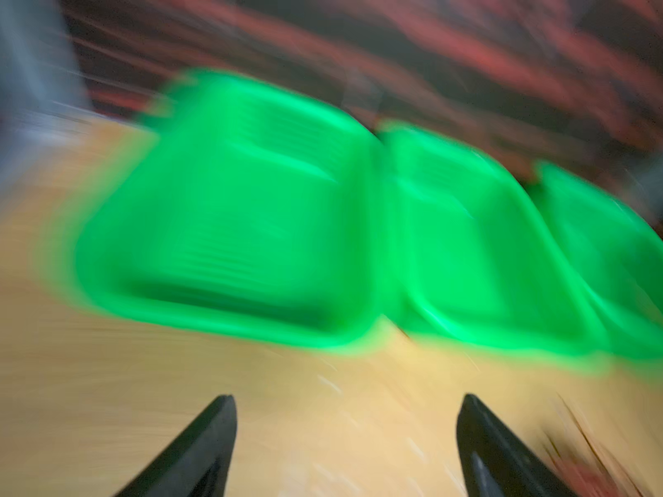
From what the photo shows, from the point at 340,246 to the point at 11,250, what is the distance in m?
0.345

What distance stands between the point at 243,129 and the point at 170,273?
255 mm

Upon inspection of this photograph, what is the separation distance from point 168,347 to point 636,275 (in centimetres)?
81.8

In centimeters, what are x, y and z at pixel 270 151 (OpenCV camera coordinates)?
(-10.2, -15.5, 48.5)

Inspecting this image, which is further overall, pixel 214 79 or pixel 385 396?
pixel 214 79

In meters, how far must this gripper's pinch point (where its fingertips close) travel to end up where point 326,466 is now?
0.206

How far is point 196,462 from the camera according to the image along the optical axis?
0.072m

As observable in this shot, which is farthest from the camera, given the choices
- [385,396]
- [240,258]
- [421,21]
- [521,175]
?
[521,175]

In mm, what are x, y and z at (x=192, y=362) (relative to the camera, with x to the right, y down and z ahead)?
(-133, 103, 273)

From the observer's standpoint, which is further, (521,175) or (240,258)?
(521,175)

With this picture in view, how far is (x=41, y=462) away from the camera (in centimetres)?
21.0

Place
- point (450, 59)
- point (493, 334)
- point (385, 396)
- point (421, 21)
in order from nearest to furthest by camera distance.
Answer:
point (493, 334) → point (385, 396) → point (421, 21) → point (450, 59)

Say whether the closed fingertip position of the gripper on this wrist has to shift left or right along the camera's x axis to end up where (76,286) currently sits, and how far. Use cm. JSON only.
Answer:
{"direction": "left", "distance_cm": 17.6}

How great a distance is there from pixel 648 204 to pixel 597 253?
193mm

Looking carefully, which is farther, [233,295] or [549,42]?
[549,42]

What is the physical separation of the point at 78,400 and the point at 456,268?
1.550 ft

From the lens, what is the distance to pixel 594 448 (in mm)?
330

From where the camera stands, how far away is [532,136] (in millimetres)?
524

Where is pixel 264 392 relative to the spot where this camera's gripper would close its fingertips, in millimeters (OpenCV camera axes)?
(-68, 80, 181)

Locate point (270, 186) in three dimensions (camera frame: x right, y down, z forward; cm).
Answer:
(-9.5, -9.2, 44.7)

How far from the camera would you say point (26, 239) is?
298mm

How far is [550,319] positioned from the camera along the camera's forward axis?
1.195ft

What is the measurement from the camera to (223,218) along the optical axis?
0.382 metres

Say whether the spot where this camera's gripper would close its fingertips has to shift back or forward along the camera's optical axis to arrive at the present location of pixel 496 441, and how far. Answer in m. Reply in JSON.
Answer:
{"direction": "back", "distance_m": 0.024}

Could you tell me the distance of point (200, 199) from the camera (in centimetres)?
38.5

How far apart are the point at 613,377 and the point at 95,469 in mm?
647

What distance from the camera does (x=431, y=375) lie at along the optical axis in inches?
13.07
